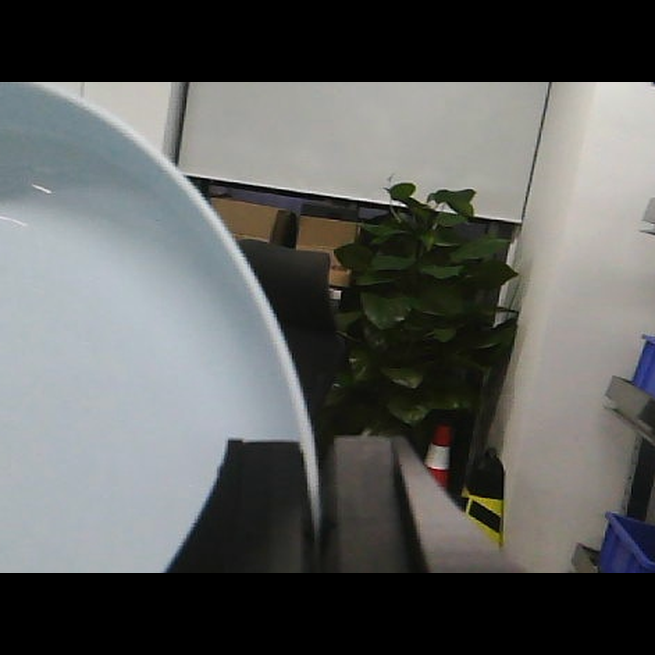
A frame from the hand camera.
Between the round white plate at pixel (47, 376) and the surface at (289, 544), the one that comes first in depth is the surface at (289, 544).
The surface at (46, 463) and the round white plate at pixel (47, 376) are 0.018 metres apart.
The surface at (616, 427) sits 2.166 metres from the camera.
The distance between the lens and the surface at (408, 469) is 0.103 metres.
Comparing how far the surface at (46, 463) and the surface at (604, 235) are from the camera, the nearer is the surface at (46, 463).
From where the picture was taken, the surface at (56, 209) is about 0.153 metres away.
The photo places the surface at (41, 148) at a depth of 0.148 metres.
